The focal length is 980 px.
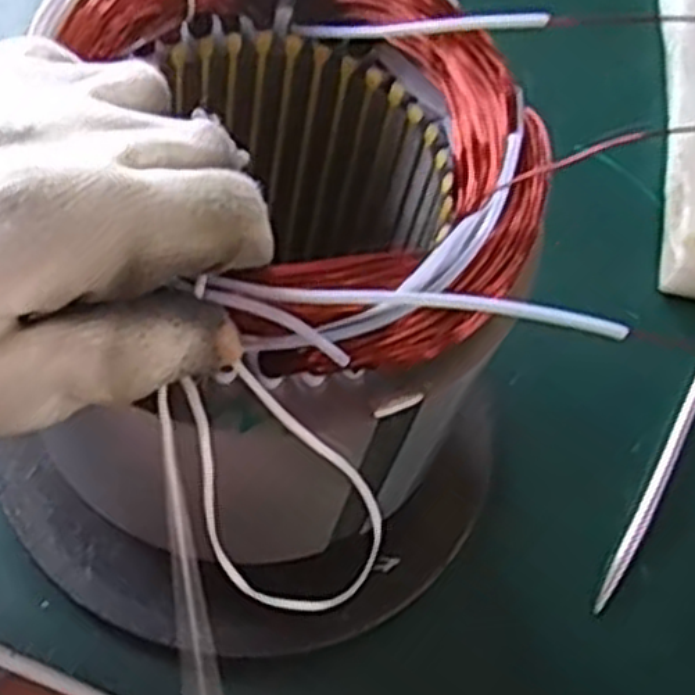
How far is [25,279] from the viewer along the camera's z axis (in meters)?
0.192

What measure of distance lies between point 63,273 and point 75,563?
181 millimetres

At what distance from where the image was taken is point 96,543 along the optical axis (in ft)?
1.161

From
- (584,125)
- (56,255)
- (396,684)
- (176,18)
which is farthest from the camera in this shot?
(584,125)

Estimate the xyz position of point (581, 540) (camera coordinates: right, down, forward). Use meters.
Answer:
(0.090, 0.075, 0.388)

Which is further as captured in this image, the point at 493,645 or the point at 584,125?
the point at 584,125

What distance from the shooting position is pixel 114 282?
203 millimetres

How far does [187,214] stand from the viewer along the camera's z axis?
20.2 centimetres

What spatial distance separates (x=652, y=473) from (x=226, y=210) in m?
0.257

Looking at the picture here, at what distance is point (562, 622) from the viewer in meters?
0.376

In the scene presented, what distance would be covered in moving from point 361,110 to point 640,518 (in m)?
0.197

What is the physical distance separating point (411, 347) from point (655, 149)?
29.6 centimetres

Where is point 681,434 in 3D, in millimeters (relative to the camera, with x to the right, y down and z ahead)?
(135, 36, 415)

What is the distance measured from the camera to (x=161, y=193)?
20.0 cm

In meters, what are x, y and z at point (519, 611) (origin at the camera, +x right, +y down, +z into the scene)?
(0.065, 0.101, 0.376)

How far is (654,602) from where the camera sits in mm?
381

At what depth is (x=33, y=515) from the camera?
1.157 ft

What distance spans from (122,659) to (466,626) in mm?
129

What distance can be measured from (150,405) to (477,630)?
7.41 inches

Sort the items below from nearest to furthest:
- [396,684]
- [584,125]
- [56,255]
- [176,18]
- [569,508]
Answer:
[56,255], [176,18], [396,684], [569,508], [584,125]

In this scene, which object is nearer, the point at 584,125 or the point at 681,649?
the point at 681,649

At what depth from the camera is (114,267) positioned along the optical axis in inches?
7.85

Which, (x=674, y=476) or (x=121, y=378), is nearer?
(x=121, y=378)
